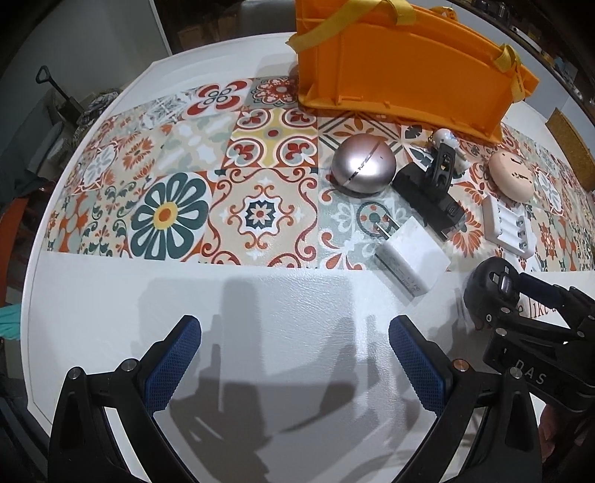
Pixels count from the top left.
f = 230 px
- How far back from the lens is the patterned tile runner at x=260, y=208 in centimetres? Use a full sentence.
- Judging by eye, the patterned tile runner at x=260, y=208 is 18.2 cm from the camera.
- How far away from the viewer does the point at x=366, y=149 sit in centimetres? Use a full sentence.
- Relative to the camera, the point at x=366, y=149 sits at a depth of 16.3 cm.
- The point at x=354, y=393 — depth in centimetres? Use a full sentence.
- The point at x=354, y=393 appears at a camera distance of 13.2 cm.
- From where this photo was taken, how far away is the point at x=357, y=155 in centimetres? Use a full sentence.
- The distance between the lens and the point at x=357, y=155 is 16.2 cm.
- Can you tell me which is farther away, the point at x=346, y=328 or the point at x=325, y=164? Use a full sentence.
- Of the point at x=346, y=328 and the point at x=325, y=164, the one sitting further away is the point at x=325, y=164.
- How far does the point at x=367, y=80 lie from the point of view of this shot in centimetres? Use a full sentence.
- The camera's distance to the point at x=367, y=80 comes out to 17.9 cm.
- Camera-to-point at x=440, y=92 range in centimetres? Use a full sentence.
- The point at x=440, y=92 has a depth from the camera of 17.0 cm.
